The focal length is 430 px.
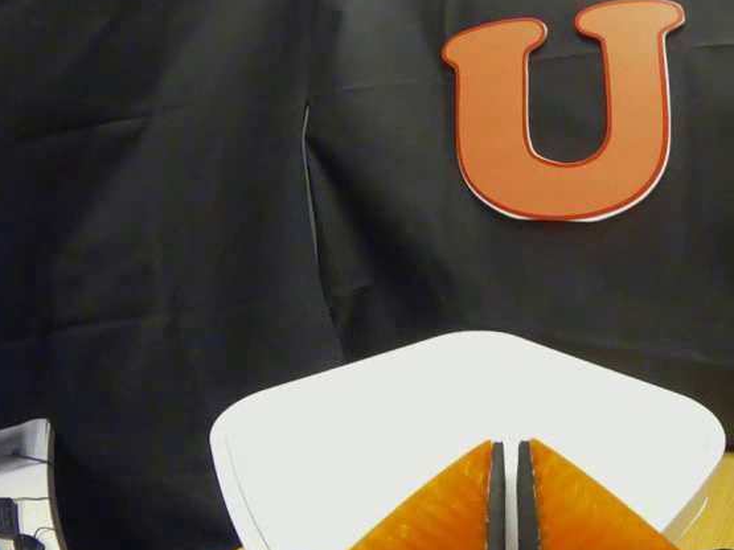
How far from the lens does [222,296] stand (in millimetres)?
652

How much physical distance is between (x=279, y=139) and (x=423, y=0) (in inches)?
12.93

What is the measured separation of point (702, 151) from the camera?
0.297 meters

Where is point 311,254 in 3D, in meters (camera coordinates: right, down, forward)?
(-0.093, -0.038, 0.697)

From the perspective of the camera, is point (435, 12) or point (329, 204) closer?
point (435, 12)

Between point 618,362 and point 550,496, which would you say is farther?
point 618,362

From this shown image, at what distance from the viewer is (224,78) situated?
59.6 cm

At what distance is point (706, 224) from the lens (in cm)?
31.0

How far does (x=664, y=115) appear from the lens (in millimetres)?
318

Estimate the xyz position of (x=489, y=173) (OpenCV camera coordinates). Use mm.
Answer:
(148, -146, 500)

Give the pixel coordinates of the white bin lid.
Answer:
(363, 422)

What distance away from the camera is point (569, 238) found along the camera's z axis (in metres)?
0.439

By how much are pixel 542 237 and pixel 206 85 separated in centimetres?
57.7

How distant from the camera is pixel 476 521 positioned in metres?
0.089

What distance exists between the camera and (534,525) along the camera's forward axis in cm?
8.1

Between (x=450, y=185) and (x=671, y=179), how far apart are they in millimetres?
284

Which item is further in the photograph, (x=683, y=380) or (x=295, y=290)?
(x=295, y=290)

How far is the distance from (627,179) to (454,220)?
23.7 cm
